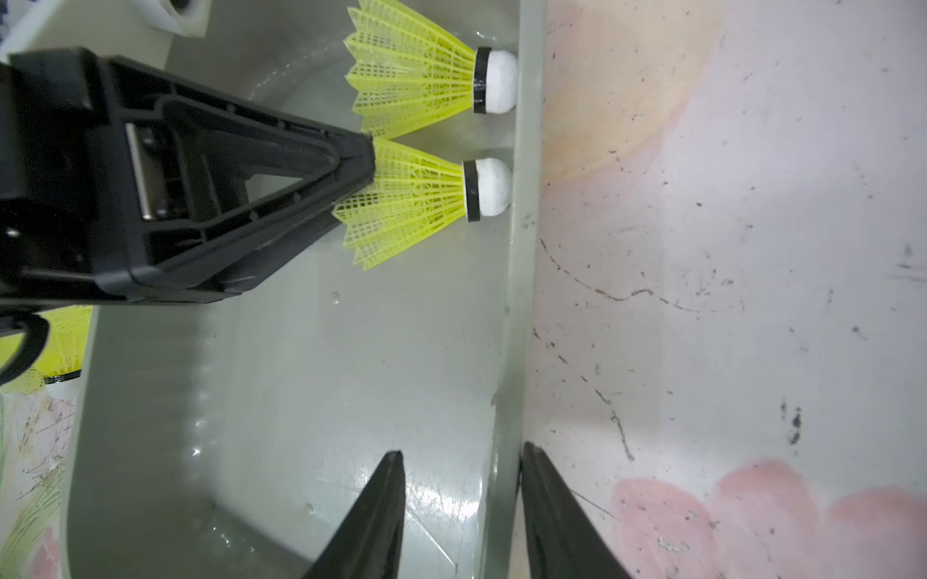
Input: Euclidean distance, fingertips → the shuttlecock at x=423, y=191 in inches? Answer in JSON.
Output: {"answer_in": 4.1}
